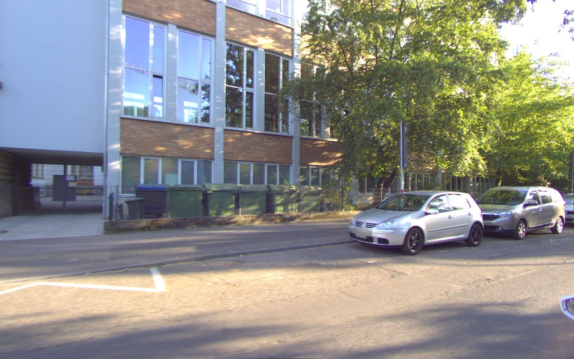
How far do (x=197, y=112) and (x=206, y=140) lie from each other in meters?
1.41

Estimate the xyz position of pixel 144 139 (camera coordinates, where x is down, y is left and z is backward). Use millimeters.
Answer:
(-1823, 6491, -13182)

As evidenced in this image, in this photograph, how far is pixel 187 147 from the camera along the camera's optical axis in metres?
14.2

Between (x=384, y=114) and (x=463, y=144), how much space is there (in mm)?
6165

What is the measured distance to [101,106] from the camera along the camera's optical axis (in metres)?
13.7

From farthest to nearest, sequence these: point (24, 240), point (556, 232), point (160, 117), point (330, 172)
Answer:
point (330, 172), point (160, 117), point (556, 232), point (24, 240)

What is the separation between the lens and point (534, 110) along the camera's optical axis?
21365 millimetres

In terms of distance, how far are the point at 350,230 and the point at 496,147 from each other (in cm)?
1753

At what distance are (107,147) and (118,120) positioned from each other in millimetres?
1194

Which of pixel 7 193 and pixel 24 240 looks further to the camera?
pixel 7 193

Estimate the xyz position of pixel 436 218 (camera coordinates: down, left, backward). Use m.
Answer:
(0.88, -3.65, -7.29)

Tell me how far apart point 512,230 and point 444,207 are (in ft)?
11.6

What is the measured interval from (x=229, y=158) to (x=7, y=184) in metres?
10.1

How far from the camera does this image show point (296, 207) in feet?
42.3

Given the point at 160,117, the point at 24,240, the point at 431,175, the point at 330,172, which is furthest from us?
the point at 431,175

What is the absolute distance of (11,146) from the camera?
12.6 m

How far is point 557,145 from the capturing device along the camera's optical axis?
18868mm

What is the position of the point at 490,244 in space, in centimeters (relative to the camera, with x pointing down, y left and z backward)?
(168, -560, -818)

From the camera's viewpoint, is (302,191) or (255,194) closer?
(255,194)

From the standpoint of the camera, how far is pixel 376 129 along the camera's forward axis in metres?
12.1

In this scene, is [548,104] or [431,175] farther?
[431,175]

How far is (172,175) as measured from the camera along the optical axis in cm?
1407

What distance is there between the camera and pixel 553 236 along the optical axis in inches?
381
